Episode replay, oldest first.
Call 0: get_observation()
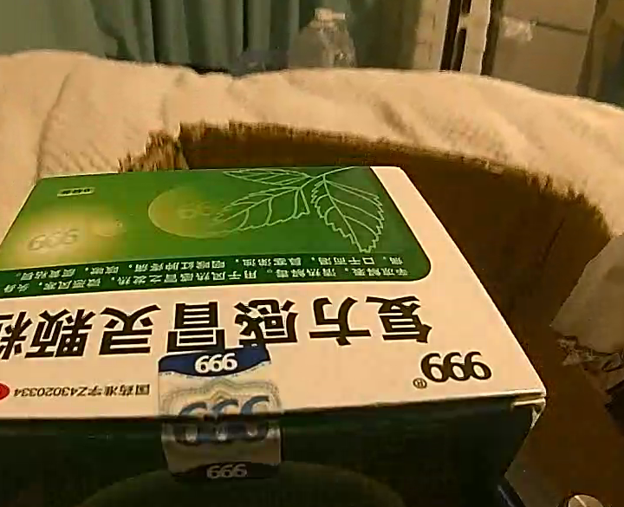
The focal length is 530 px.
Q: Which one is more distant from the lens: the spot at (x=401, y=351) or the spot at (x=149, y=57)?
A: The spot at (x=149, y=57)
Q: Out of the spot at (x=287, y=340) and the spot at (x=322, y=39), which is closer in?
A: The spot at (x=287, y=340)
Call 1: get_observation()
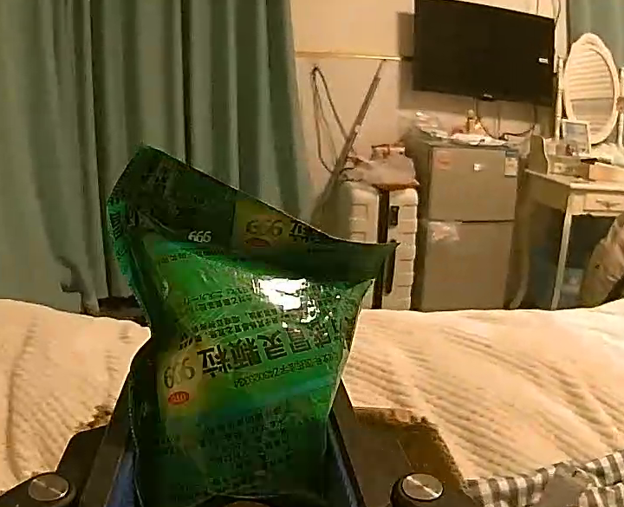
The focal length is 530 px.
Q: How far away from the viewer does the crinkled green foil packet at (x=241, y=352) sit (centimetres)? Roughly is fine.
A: 9 centimeters
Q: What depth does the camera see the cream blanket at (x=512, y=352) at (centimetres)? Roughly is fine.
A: 59 centimeters
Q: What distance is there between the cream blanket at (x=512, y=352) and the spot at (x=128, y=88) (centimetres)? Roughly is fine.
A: 208 centimeters
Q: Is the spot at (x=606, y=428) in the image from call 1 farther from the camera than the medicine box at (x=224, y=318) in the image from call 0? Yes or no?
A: Yes
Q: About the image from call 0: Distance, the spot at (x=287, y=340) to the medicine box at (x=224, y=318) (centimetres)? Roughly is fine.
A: 1 centimeter
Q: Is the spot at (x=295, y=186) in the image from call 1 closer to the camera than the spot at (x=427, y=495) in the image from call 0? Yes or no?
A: No
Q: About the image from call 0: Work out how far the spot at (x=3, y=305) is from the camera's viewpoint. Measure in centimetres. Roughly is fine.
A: 8 centimeters
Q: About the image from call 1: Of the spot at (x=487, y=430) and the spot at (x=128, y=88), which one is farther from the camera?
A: The spot at (x=128, y=88)
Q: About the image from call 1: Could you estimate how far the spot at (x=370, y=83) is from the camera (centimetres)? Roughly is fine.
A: 227 centimeters
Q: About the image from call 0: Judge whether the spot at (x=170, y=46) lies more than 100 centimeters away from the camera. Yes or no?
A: Yes
